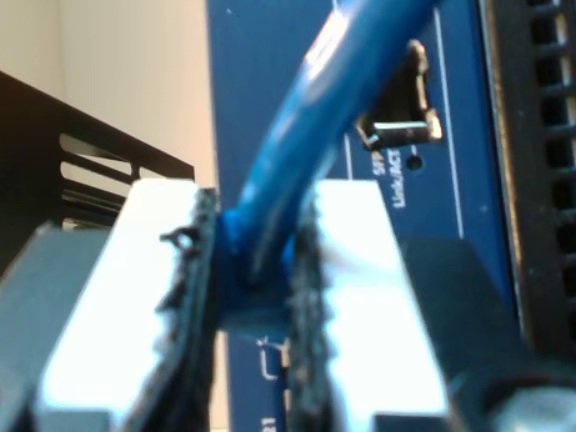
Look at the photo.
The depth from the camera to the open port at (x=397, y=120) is 12 cm.
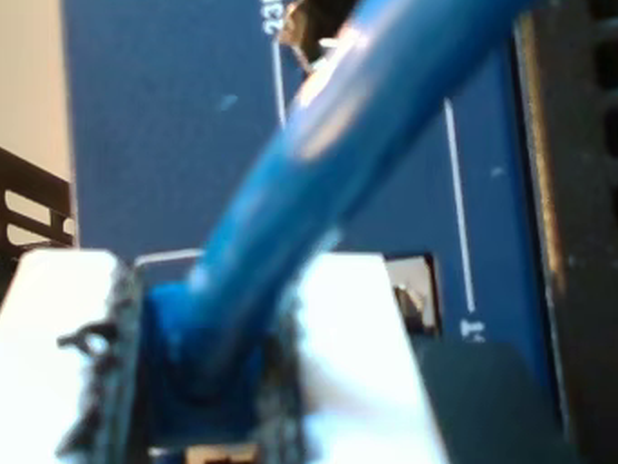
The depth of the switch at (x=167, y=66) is 11 cm.
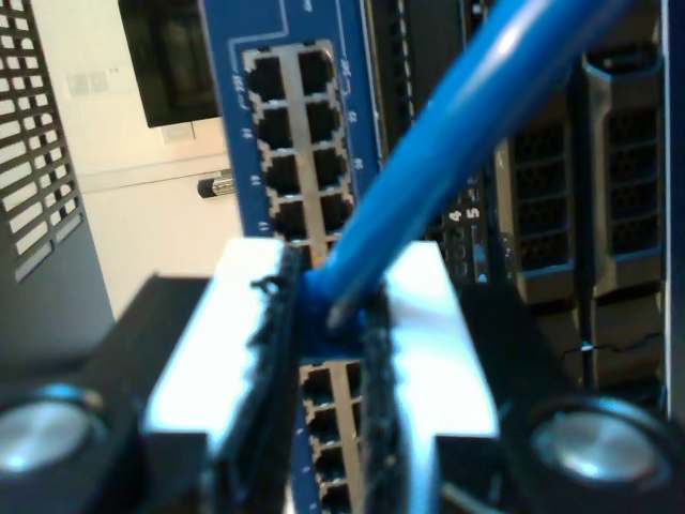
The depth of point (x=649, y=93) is 20 cm.
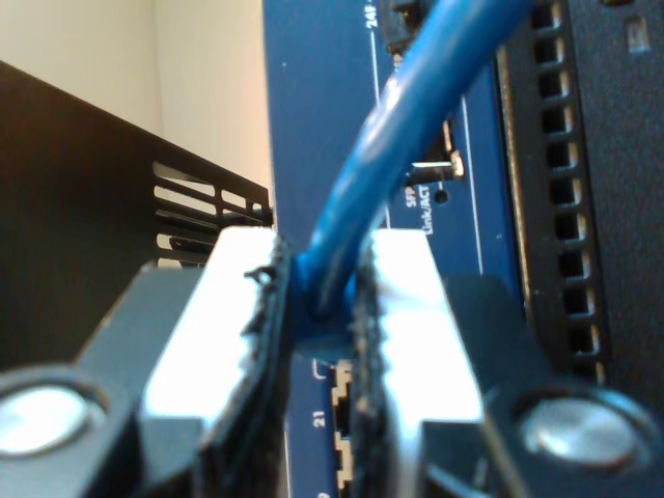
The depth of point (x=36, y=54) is 241 cm.
